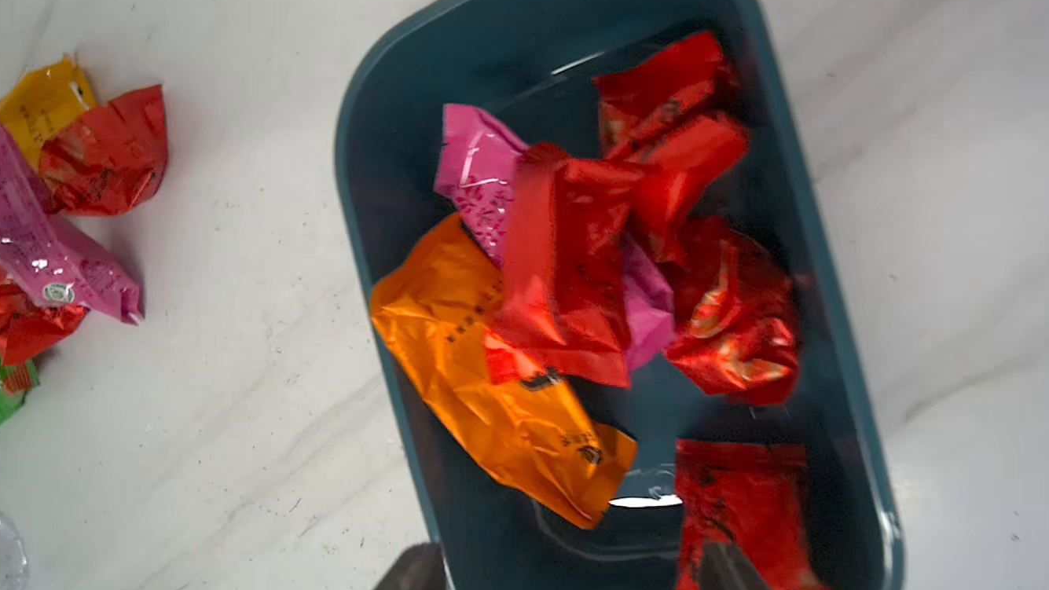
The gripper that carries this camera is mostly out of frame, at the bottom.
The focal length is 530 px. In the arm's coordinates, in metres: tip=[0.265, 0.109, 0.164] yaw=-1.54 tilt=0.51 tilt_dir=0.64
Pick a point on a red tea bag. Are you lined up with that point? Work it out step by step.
Red tea bag: pixel (735, 348)
Spot straight below the gripper: (679, 378)
Offset right in the picture ≈ 0.025 m
Offset up in the picture ≈ 0.022 m
Picture right, in the arm's axes = (cos(yaw), sin(yaw)) = (cos(-1.54), sin(-1.54)) = (0.031, -1.000)
Picture up, in the arm's axes = (-sin(yaw), cos(yaw)) = (1.000, 0.031)
Move = offset right × picture right + offset up × picture up = 0.025 × (0.031, -1.000) + 0.022 × (1.000, 0.031) = (0.023, -0.024) m
Target = tip + move = (0.265, 0.109) + (0.023, -0.024) = (0.288, 0.085) m
Distance to move = √(0.023² + (-0.024)²) = 0.033 m
Lined up (within 0.02 m)? 0.033 ≥ 0.02, so no
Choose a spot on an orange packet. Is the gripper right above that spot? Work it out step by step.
Orange packet: pixel (526, 434)
Spot straight below the gripper: (679, 378)
Offset right in the picture ≈ -0.058 m
Offset up in the picture ≈ -0.018 m
Picture right, in the arm's axes = (cos(yaw), sin(yaw)) = (cos(-1.54), sin(-1.54)) = (0.031, -1.000)
Picture up, in the arm's axes = (-sin(yaw), cos(yaw)) = (1.000, 0.031)
Move = offset right × picture right + offset up × picture up = -0.058 × (0.031, -1.000) + (-0.018) × (1.000, 0.031) = (-0.020, 0.057) m
Target = tip + move = (0.265, 0.109) + (-0.020, 0.057) = (0.245, 0.166) m
Distance to move = √((-0.020)² + 0.057²) = 0.060 m
Lined up (within 0.02 m)? 0.060 ≥ 0.02, so no
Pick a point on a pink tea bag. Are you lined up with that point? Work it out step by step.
Pink tea bag: pixel (65, 269)
Spot straight below the gripper: (679, 378)
Offset right in the picture ≈ -0.335 m
Offset up in the picture ≈ 0.039 m
Picture right, in the arm's axes = (cos(yaw), sin(yaw)) = (cos(-1.54), sin(-1.54)) = (0.031, -1.000)
Picture up, in the arm's axes = (-sin(yaw), cos(yaw)) = (1.000, 0.031)
Move = offset right × picture right + offset up × picture up = -0.335 × (0.031, -1.000) + 0.039 × (1.000, 0.031) = (0.029, 0.336) m
Target = tip + move = (0.265, 0.109) + (0.029, 0.336) = (0.294, 0.445) m
Distance to move = √(0.029² + 0.336²) = 0.337 m
Lined up (within 0.02 m)? 0.337 ≥ 0.02, so no
